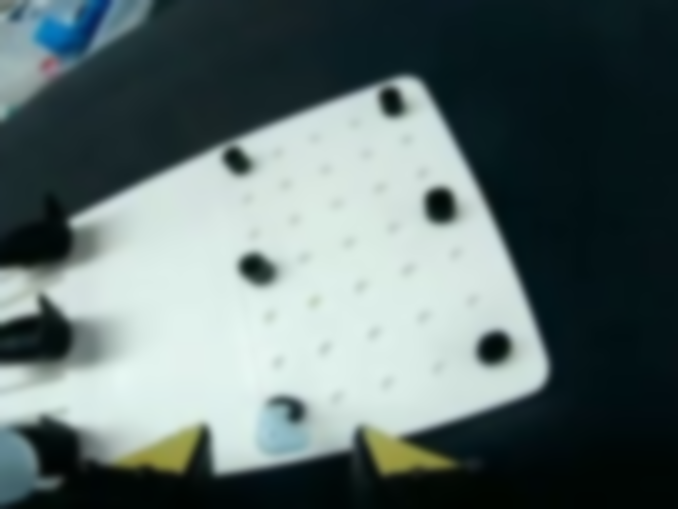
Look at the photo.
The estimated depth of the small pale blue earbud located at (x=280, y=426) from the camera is 13.1 cm.
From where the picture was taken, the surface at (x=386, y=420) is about 15.5 cm away.
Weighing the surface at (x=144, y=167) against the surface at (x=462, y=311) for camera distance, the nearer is the surface at (x=462, y=311).
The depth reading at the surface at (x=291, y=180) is 20.4 cm.
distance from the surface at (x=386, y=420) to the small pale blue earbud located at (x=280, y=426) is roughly 4.4 cm
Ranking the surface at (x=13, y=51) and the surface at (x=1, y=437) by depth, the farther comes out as the surface at (x=13, y=51).
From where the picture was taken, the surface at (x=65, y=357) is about 19.8 cm away.
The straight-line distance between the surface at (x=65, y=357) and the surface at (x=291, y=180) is 15.3 cm.
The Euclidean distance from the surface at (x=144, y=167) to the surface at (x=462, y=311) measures 19.7 cm.
